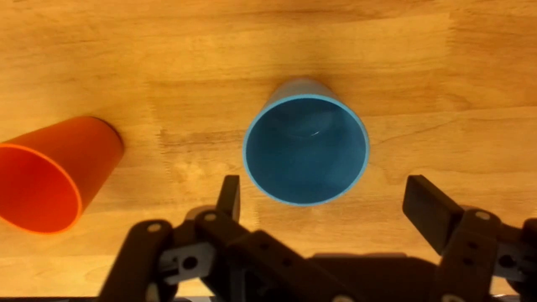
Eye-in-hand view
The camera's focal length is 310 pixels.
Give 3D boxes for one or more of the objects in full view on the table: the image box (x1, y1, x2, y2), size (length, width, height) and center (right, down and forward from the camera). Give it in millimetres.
blue plastic cup: [243, 78, 369, 206], [73, 69, 90], [26, -16, 225] mm

